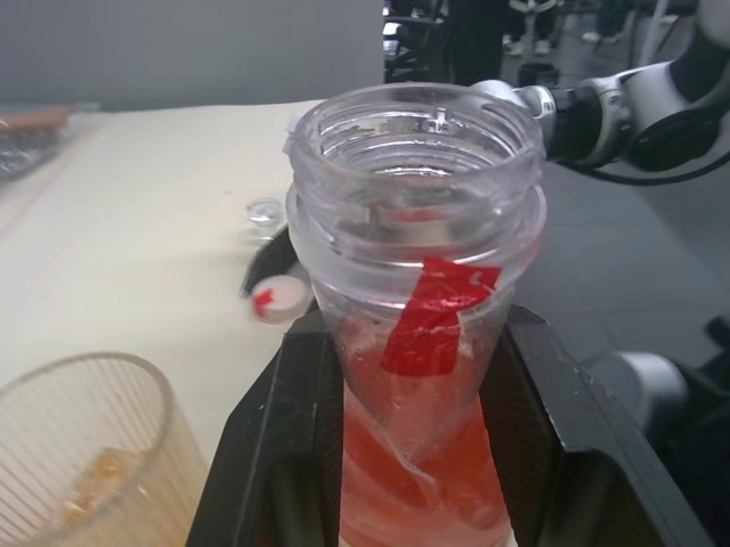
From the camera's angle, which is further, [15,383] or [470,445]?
[15,383]

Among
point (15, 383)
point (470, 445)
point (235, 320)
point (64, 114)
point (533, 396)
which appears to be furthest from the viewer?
point (64, 114)

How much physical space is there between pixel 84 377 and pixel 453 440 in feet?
0.467

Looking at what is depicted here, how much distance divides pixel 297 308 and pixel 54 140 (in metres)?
0.399

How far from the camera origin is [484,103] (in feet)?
0.240

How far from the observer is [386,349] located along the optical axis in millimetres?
67

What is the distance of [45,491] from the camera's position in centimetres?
15.3

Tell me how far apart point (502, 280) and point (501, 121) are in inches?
1.07

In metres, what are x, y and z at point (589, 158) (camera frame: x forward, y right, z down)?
(0.349, 0.173, -0.087)

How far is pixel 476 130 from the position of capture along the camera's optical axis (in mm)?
74

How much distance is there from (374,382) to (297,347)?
0.014m

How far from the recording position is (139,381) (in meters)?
0.159

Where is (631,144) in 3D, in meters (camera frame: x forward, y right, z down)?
(0.327, 0.194, -0.093)

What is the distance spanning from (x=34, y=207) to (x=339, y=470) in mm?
471

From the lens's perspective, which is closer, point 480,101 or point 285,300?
point 480,101

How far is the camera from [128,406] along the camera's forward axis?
0.552 ft

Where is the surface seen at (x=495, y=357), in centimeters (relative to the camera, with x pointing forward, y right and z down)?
(7.4, 2.1, 1.4)

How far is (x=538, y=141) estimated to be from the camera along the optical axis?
65mm

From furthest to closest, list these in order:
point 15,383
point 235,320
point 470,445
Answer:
1. point 235,320
2. point 15,383
3. point 470,445

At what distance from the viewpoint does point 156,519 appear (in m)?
0.134

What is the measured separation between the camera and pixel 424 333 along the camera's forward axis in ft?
0.209

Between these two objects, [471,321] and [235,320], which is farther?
[235,320]

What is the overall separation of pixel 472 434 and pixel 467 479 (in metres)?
0.011
